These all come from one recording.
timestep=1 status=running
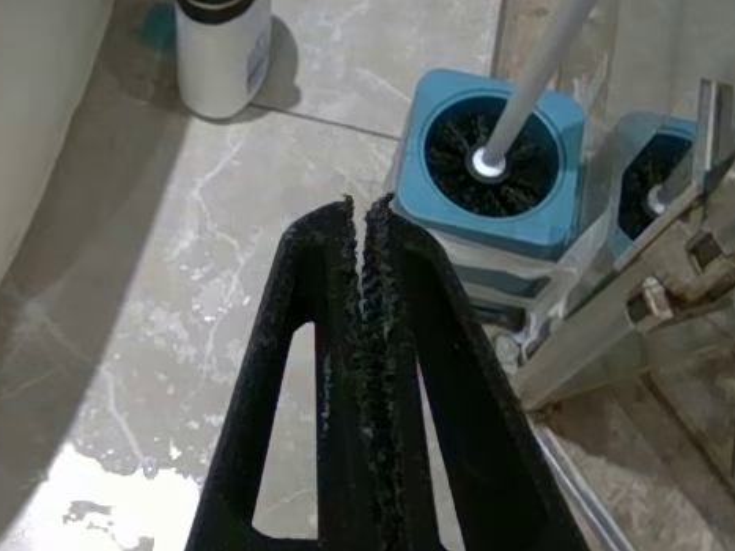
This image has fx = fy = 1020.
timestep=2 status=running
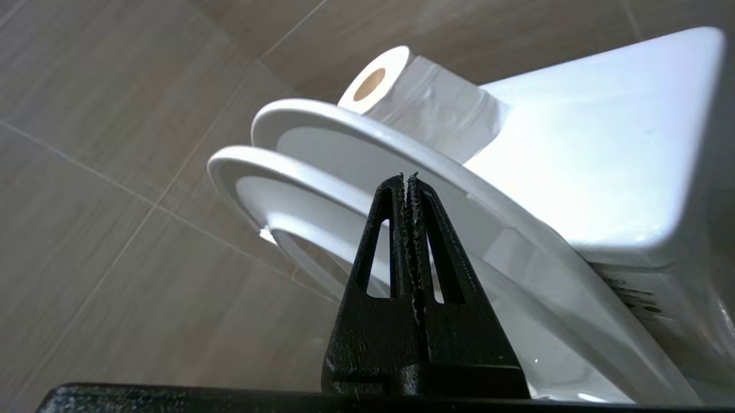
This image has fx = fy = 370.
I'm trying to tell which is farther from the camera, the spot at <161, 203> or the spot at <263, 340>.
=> the spot at <263, 340>
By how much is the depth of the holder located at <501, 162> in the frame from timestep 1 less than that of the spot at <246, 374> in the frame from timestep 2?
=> 0.169 m
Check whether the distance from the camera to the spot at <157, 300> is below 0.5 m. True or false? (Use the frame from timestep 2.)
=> false
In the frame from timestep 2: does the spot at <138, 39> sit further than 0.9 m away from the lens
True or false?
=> false
